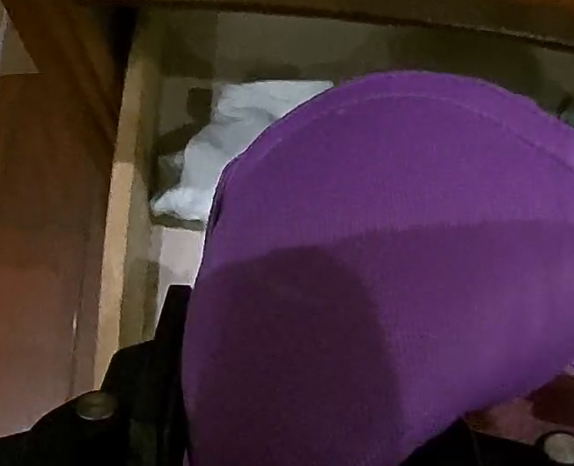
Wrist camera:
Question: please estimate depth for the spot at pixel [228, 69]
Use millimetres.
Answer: 329

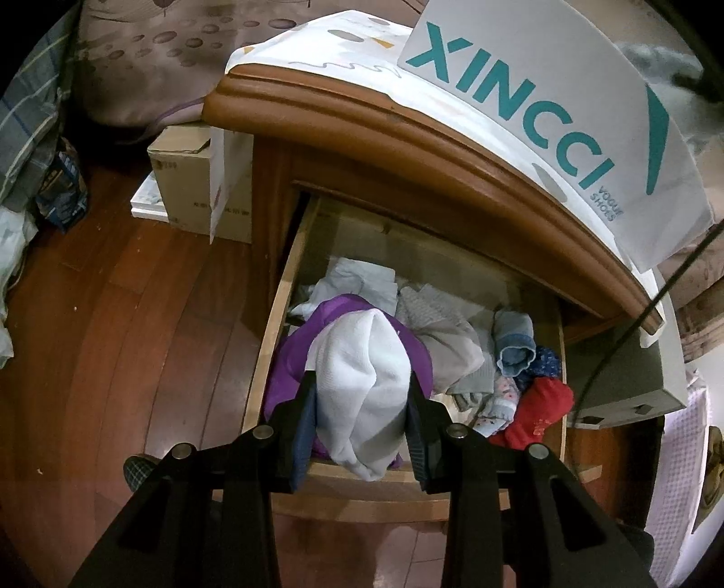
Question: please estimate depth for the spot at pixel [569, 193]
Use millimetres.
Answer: 142

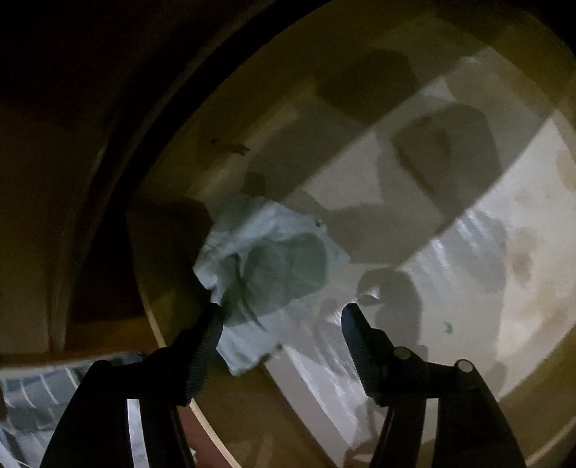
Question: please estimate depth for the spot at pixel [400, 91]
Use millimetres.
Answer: 130

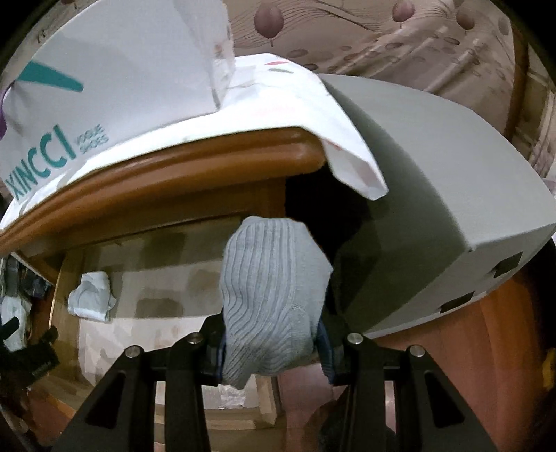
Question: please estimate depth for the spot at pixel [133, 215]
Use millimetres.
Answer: 145

